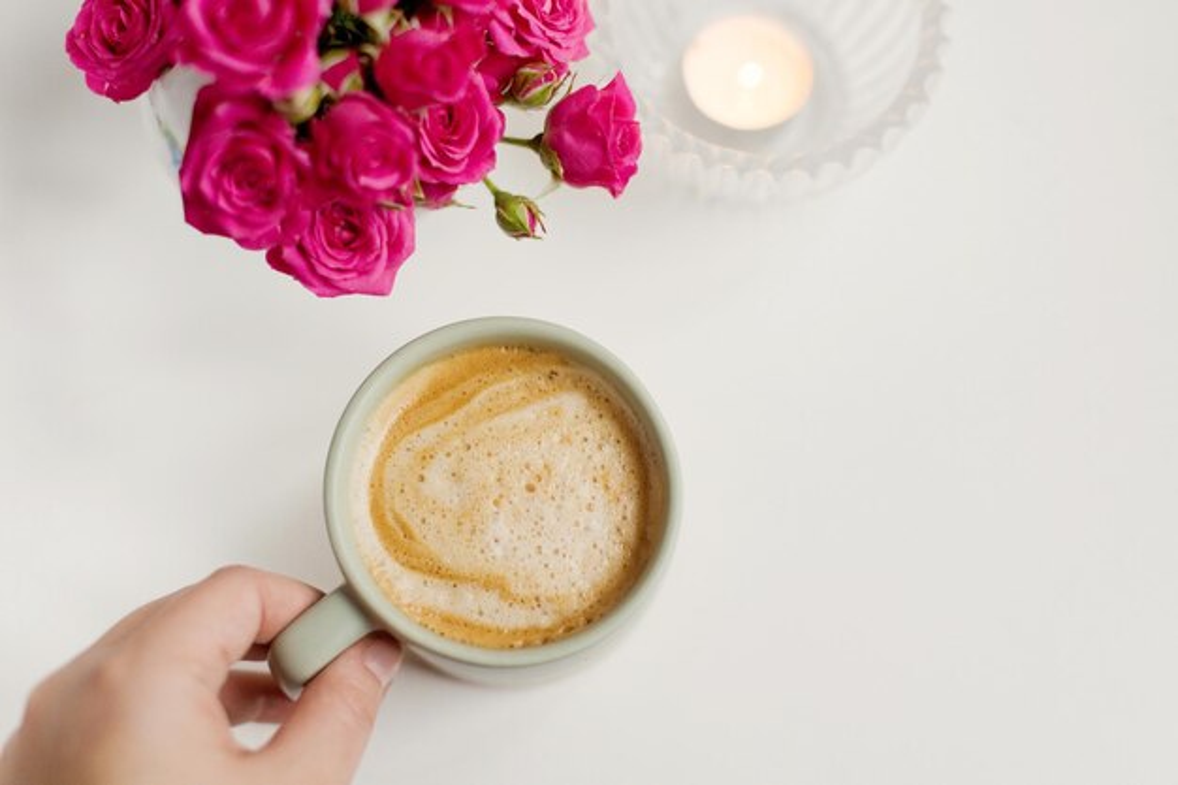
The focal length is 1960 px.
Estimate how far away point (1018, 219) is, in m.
0.562
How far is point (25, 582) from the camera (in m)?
0.534
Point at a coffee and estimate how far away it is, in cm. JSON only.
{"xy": [507, 497], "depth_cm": 49.7}
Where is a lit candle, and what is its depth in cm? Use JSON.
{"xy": [748, 72], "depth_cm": 56.7}
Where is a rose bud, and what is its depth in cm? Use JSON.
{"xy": [239, 168], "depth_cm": 42.8}
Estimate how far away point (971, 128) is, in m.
0.566
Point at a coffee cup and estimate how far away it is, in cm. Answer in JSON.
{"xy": [356, 512], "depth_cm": 49.6}
